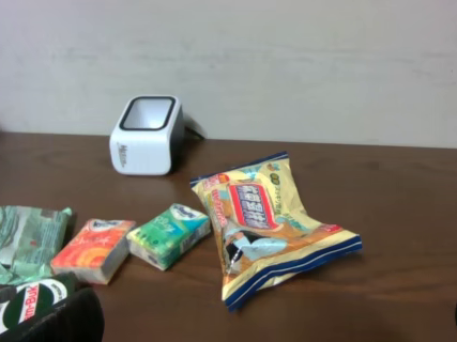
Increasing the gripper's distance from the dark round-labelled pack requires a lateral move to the right.
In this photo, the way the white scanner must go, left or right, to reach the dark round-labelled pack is left.
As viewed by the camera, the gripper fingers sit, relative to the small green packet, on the right.
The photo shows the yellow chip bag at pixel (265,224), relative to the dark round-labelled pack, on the right.
